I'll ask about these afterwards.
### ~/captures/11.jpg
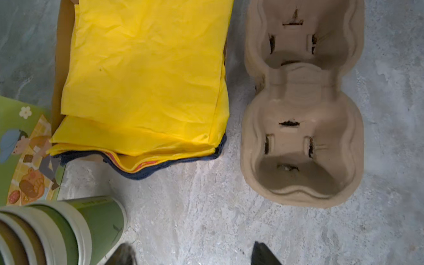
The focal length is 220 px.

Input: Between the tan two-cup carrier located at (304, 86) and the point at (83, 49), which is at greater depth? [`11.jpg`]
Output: The point at (83, 49), I'd say.
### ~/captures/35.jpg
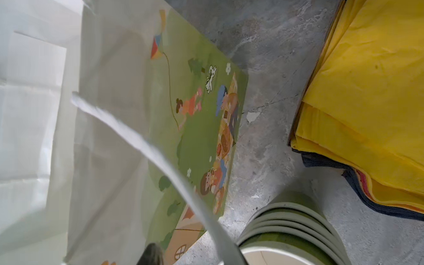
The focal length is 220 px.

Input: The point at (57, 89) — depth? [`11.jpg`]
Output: Roughly 25.6 cm from the viewpoint.
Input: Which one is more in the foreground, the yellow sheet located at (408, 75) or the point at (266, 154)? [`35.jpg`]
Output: Looks like the yellow sheet located at (408, 75).
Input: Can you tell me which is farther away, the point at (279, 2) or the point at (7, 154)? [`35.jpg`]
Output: The farther one is the point at (279, 2).
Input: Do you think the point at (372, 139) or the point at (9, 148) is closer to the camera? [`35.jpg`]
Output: That would be the point at (9, 148).
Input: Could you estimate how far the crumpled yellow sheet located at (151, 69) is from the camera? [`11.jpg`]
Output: 25.8 cm.
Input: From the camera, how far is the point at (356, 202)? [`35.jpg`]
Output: The depth is 29.1 cm.
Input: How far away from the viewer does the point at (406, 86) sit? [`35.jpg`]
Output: It's about 23.9 cm away.
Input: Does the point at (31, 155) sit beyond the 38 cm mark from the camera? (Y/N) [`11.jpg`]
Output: N
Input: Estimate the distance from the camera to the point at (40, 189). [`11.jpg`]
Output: 26.4 cm or so.
